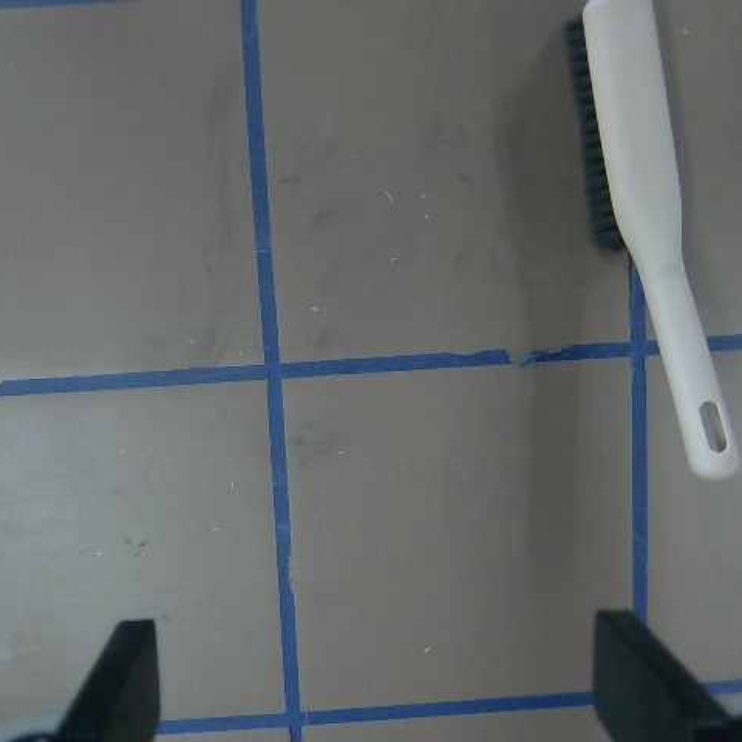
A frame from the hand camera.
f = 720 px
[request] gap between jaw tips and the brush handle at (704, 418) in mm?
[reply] 306
